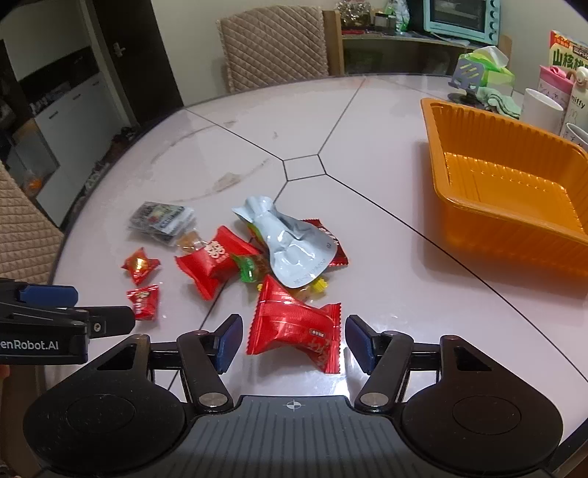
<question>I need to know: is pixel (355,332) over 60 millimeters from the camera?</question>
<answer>Yes.</answer>
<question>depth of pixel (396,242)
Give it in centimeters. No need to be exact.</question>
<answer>It's 23 centimeters away.</answer>
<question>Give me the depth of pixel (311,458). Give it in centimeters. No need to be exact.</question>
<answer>About 4 centimeters from the camera.</answer>
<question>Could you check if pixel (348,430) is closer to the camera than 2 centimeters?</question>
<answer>No.</answer>
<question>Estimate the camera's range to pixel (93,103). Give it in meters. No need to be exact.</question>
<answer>Its depth is about 1.84 meters.</answer>
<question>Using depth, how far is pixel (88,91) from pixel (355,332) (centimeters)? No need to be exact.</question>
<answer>Close to 300 centimeters.</answer>
